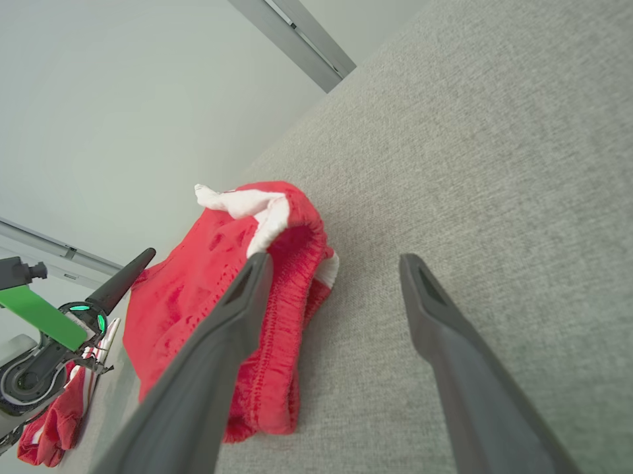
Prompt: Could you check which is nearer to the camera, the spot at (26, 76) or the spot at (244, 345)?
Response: The spot at (244, 345).

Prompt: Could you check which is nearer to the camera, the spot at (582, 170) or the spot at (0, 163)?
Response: The spot at (582, 170).

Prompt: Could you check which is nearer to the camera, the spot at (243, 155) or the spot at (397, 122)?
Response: The spot at (397, 122).

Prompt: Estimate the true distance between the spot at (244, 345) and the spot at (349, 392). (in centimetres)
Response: 6.3 cm.

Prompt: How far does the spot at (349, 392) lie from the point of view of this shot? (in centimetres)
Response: 12.6 cm.

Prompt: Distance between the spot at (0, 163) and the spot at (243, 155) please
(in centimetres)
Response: 62.2 cm.

